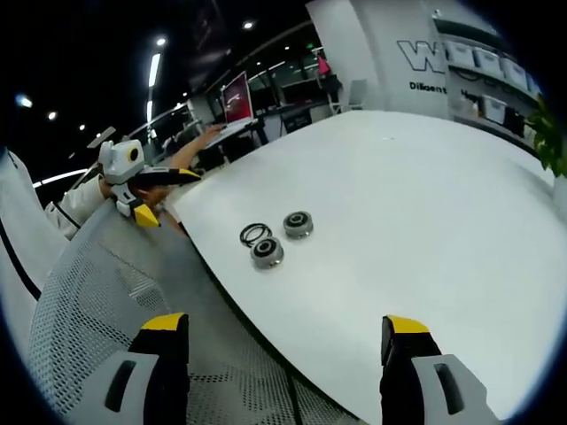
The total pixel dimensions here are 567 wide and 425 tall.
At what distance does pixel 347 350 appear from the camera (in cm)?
13.4

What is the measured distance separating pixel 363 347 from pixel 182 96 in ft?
16.94

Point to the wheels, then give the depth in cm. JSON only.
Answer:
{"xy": [267, 252], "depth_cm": 23.0}

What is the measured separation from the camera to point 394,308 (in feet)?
0.48

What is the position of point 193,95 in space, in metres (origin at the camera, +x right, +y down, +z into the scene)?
(-2.277, -3.166, 3.387)

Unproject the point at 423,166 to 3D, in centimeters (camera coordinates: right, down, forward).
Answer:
(28.3, -11.7, 29.7)

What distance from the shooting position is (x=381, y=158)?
365mm

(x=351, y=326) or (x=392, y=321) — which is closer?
(x=392, y=321)

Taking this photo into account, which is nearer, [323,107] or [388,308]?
[388,308]

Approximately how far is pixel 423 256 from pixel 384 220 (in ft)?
0.26

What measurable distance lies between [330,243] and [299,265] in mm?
48

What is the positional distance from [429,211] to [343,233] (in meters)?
0.14

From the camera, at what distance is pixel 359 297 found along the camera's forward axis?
17.0 cm

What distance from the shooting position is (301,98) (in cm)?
244.4

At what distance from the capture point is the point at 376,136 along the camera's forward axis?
47.1 cm

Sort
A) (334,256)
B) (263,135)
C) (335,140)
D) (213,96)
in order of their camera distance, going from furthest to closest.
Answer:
(213,96) → (263,135) → (335,140) → (334,256)

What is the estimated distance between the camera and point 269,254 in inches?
8.93

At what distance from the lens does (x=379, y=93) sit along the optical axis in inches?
58.78

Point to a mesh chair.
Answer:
(107, 302)
